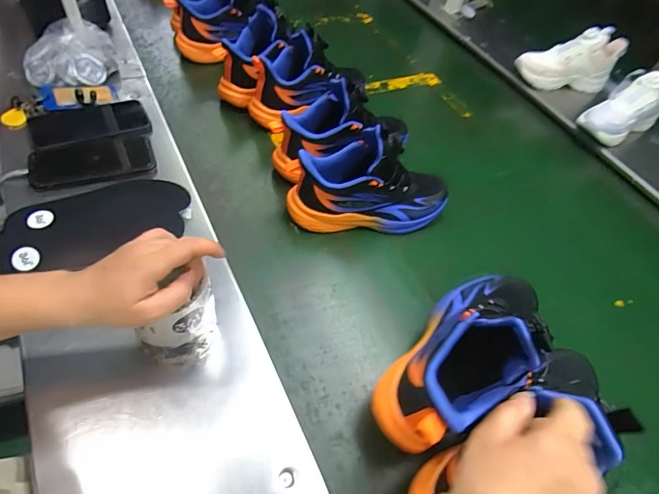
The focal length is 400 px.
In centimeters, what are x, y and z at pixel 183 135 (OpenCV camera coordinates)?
(-25.0, -19.1, 68.4)

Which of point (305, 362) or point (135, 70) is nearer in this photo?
point (305, 362)

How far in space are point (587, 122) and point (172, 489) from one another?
1.017 m

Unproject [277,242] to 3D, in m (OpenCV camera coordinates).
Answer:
(-0.078, -0.006, 0.598)

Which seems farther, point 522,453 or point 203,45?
point 203,45

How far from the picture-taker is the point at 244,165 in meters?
0.674

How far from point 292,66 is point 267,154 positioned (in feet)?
0.655

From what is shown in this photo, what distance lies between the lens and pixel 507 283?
488mm

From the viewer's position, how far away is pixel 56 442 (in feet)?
1.269

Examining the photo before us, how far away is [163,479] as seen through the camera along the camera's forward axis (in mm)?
567

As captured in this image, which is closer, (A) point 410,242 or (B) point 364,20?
(A) point 410,242

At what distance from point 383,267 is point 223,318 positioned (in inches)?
9.66

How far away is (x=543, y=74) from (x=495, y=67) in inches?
4.90

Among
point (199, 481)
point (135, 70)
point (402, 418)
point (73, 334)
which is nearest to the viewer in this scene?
point (402, 418)

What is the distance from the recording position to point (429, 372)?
360 millimetres

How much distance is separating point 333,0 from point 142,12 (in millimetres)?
548

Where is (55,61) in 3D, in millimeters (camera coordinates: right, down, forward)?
(-468, -317, 680)

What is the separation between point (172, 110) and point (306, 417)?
1.911 ft

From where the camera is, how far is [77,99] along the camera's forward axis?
0.658 m

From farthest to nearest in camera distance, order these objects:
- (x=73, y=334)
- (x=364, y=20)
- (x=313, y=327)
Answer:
(x=364, y=20), (x=313, y=327), (x=73, y=334)

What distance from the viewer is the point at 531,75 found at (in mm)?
933

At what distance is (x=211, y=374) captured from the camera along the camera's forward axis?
584mm

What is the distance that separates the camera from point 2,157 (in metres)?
0.739
